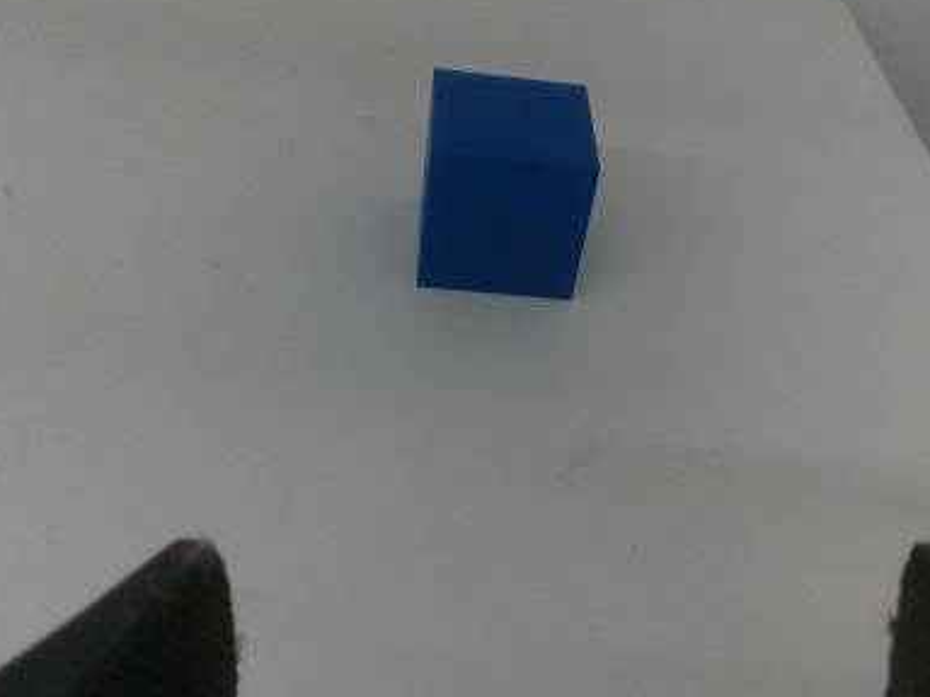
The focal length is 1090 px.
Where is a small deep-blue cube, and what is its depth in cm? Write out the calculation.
Position in the image: (507, 185)
Edge pixels: (501, 294), (520, 77)
Apparent size = √((520 − 501)² + (294 − 77)²) = 218 px
Real size ≈ 7.0 cm
Distance = focal length × real size ÷ apparent size = 1090 × 7.0 ÷ 218 = 35.0 cm
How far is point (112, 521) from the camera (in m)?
0.258
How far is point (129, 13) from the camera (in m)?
0.445
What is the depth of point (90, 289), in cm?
31.5
